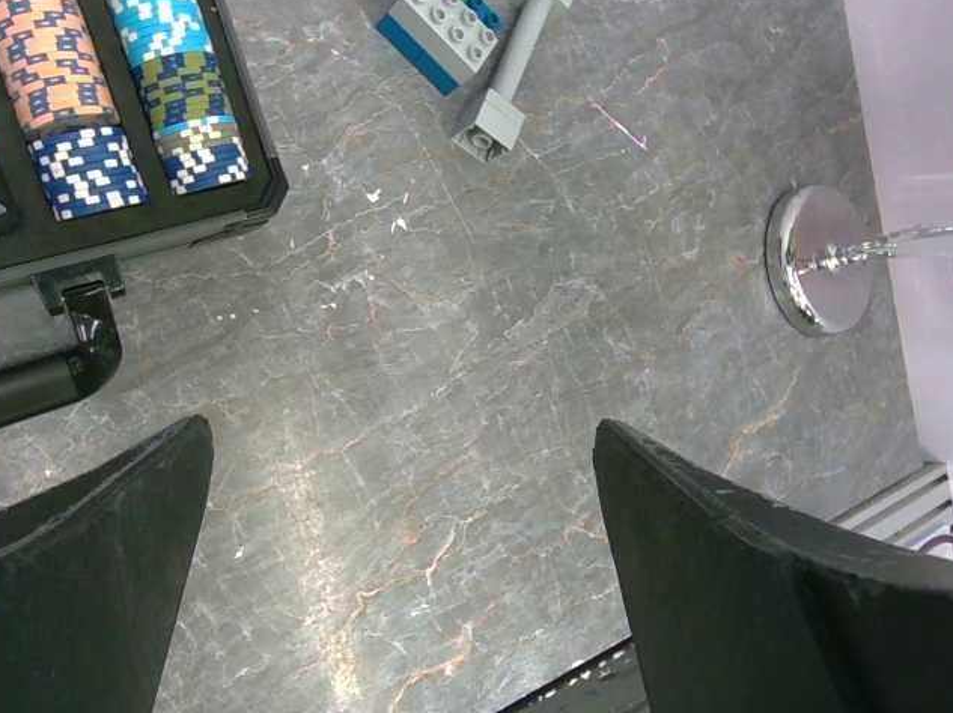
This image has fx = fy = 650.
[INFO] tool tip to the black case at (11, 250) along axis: 0.13 m
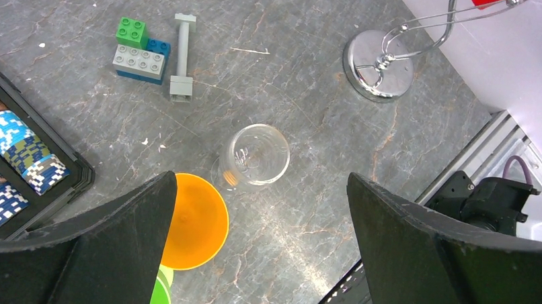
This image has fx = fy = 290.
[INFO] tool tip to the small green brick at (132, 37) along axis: 0.28 m
